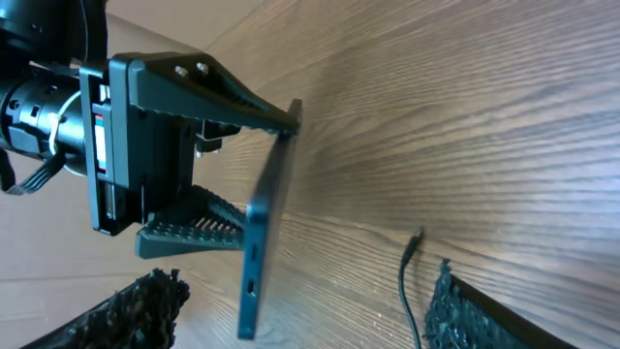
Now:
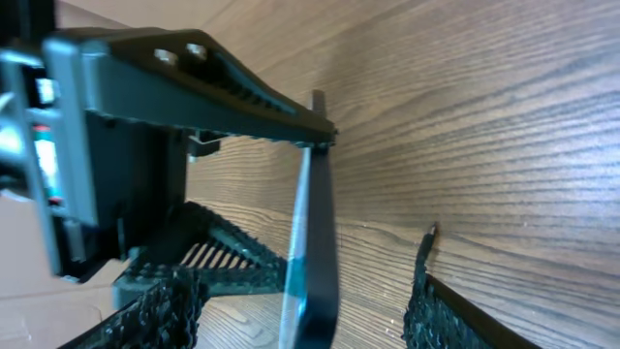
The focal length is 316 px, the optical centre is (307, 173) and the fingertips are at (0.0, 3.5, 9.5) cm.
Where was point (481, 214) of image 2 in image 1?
[462, 220]
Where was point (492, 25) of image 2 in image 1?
[478, 52]
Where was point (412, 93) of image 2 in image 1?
[407, 108]
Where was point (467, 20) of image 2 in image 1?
[458, 46]
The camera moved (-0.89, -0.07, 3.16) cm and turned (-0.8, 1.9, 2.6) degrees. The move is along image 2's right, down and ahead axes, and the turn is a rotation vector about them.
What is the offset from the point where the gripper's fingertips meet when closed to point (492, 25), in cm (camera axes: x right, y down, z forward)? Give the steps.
Match in image 1: (478, 52)
Lens distortion: small
Corrected for the turn = (478, 52) rotated by (0.8, -1.9, -2.6) degrees = (460, 42)
Shift in x = 460 − 492 = -32 px
Pixels from centre = 460 − 307 = 153 px
Depth = (focal length × move right − pixels from centre × move ahead) / shift = (316 × (-0.89) − 153 × 3.16) / (-32) = (-281.24 − 483.48) / (-32) = -764.72 / (-32) = 23.9 cm
Right of the camera ≈ 14.2 cm
Down from the camera ≈ -11.3 cm
From the fingertips = (right, down, depth) − fingertips = (14.2, -11.3, 23.9) − (0.0, 3.5, 9.5) = (14.2, -14.8, 14.4) cm
Between the fingers? no
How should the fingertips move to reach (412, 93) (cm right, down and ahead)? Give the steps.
Match in image 1: (407, 108)
Lens distortion: small
Corrected for the turn = (407, 108) rotated by (0.8, -1.9, -2.6) degrees = (393, 100)
Shift in x = 393 − 412 = -19 px
Pixels from centre = 393 − 307 = 86 px
Depth = (focal length × move right − pixels from centre × move ahead) / shift = (316 × (-0.89) − 86 × 3.16) / (-19) = (-281.24 − 271.76) / (-19) = -553 / (-19) = 29.1 cm
Right of the camera = (x − centre x) × depth / focal length = (412 − 307) × 29.1 / 316 = 9.7 cm
Down from the camera = (y − centre y) × depth / focal length = (93 − 173) × 29.1 / 316 = -7.4 cm
From the fingertips = (right, down, depth) − fingertips = (9.7, -7.4, 29.1) − (0.0, 3.5, 9.5) = (9.7, -10.9, 19.6) cm
Between the fingers? no
